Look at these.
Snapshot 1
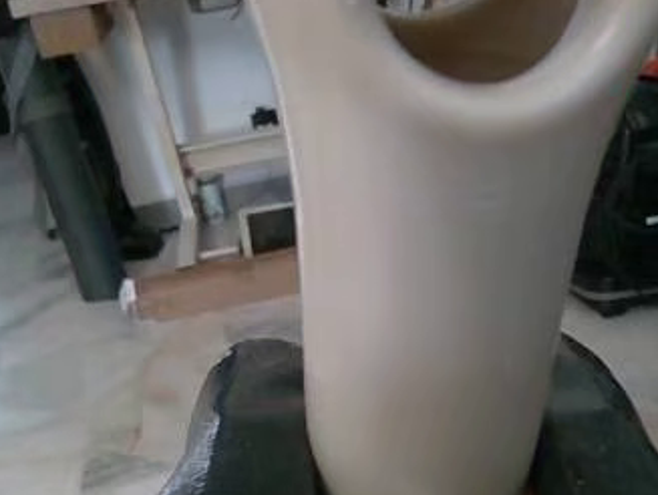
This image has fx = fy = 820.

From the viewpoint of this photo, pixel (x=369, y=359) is 0.060 meters away.
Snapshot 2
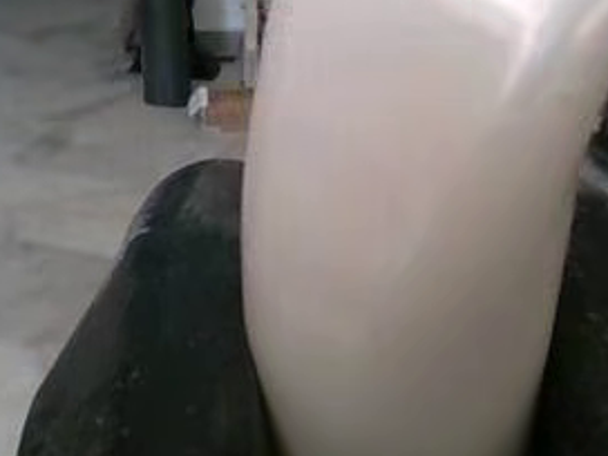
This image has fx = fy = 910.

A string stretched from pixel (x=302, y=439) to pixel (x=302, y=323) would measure 0.009 meters.
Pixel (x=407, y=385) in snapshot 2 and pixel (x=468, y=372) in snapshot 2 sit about 0.004 meters from each other.
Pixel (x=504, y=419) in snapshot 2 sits 0.061 meters from the camera.
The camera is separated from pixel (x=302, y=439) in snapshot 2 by 0.062 meters.
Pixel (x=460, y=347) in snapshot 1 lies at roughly 0.059 meters from the camera.
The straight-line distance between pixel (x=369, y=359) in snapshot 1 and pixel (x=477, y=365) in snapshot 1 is 0.008 meters.
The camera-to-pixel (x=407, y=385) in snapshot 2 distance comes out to 0.058 meters.
